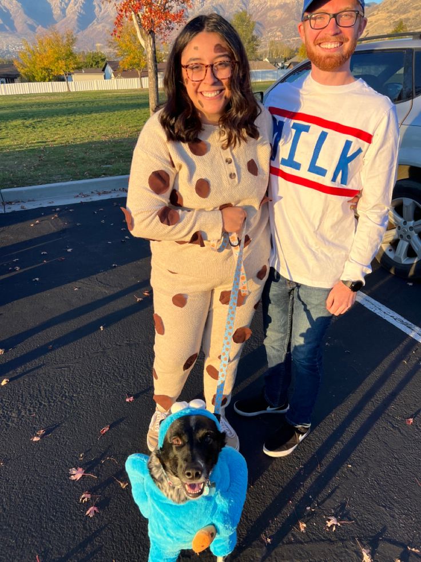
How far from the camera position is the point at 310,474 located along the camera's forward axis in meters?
2.46

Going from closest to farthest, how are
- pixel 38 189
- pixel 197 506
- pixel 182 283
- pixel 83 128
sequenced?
pixel 197 506
pixel 182 283
pixel 38 189
pixel 83 128

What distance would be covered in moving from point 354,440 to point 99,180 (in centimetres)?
650

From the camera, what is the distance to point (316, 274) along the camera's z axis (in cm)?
203

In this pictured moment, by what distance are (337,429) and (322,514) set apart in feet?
2.07

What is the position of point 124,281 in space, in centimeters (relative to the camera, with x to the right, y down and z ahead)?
(-97, 0, 457)

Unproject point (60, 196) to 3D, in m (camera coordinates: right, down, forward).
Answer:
(-2.68, -1.51, 7.23)

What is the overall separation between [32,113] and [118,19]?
8.79 metres

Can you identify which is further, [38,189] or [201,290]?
[38,189]

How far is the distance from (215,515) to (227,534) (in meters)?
0.14

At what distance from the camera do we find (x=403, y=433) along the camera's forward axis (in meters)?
2.71

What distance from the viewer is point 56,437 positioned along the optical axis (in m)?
2.70

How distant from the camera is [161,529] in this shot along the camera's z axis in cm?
170

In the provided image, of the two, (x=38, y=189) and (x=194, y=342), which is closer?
(x=194, y=342)

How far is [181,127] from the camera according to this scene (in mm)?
1649

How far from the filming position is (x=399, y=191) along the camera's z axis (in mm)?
4297

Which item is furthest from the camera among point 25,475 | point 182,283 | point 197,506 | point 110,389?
point 110,389

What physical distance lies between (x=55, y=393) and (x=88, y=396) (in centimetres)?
26

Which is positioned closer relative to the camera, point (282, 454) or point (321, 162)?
point (321, 162)

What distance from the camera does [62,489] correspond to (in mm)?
2367

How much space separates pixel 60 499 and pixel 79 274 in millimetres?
2796

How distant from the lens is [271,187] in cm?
200

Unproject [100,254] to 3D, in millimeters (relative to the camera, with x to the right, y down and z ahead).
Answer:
(-1398, -343, 5160)
